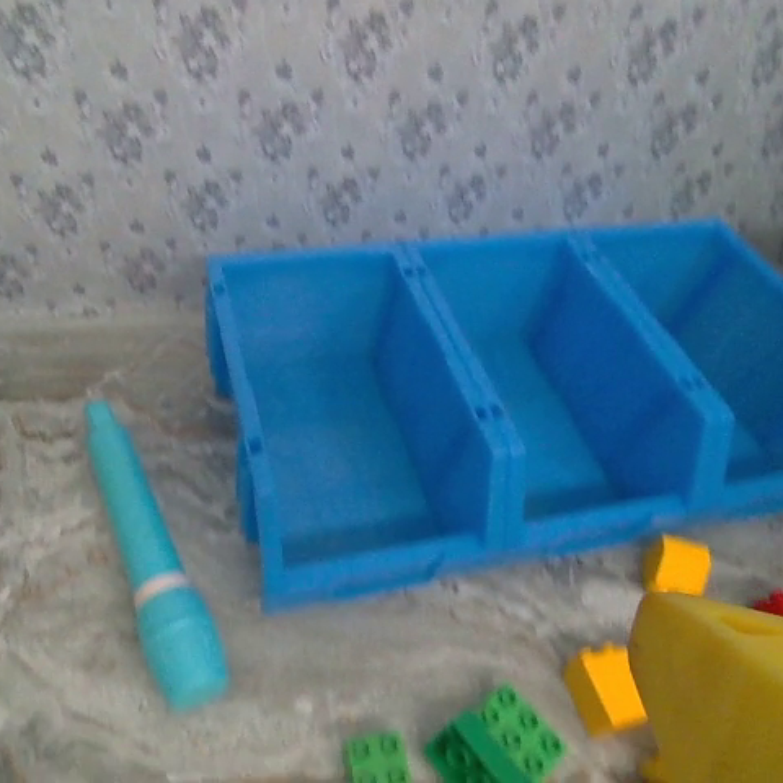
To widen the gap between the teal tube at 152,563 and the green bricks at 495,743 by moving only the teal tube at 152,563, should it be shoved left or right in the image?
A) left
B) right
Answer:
A
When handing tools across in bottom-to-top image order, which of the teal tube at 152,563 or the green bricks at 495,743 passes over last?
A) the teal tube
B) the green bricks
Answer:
A
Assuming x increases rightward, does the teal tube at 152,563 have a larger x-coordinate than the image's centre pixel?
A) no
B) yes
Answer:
A
